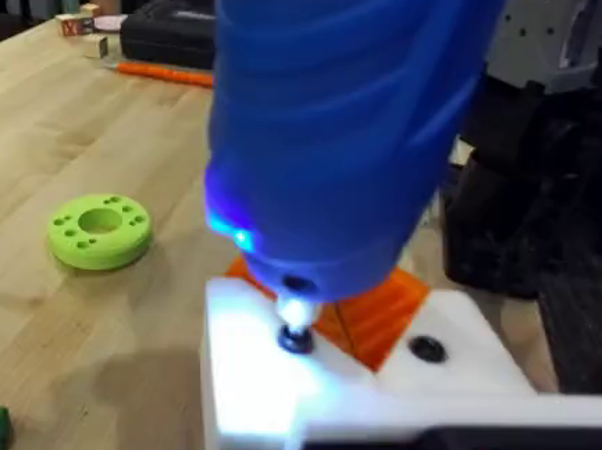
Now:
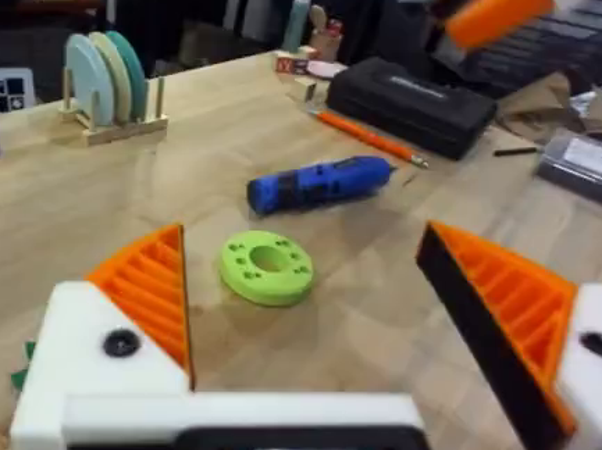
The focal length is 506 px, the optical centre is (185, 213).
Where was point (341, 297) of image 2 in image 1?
[184, 232]
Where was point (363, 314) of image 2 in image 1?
[210, 242]
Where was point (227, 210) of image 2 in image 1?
[45, 187]
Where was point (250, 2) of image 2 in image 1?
out of view
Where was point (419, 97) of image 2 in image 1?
[206, 25]
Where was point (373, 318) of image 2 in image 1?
[220, 242]
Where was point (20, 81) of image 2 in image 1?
out of view
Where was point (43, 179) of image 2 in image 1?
out of view
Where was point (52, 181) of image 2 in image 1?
out of view
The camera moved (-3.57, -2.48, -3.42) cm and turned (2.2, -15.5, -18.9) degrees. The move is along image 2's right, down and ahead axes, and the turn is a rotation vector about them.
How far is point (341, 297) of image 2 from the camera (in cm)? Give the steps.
In image 1: (184, 232)
Lens distortion: small
Corrected for the turn = (184, 232) rotated by (-2.2, 15.5, 18.9) degrees = (312, 274)
Shift in x = 312 - 341 = -29 px
Pixels from centre = 312 - 185 = 127 px
Depth = (focal length × move right - pixels from centre × move ahead) / shift = (506 × (-3.57) - 127 × (-3.42)) / (-29) = (-1806.42 - (-434.34)) / (-29) = -1372.08 / (-29) = 47.3 cm
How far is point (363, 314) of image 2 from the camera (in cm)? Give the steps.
In image 1: (210, 242)
Lens distortion: small
Corrected for the turn = (210, 242) rotated by (-2.2, 15.5, 18.9) degrees = (335, 293)
Shift in x = 335 - 363 = -28 px
Pixels from centre = 335 - 185 = 150 px
Depth = (focal length × move right - pixels from centre × move ahead) / shift = (506 × (-3.57) - 150 × (-3.42)) / (-28) = (-1806.42 - (-513)) / (-28) = -1293.42 / (-28) = 46.2 cm
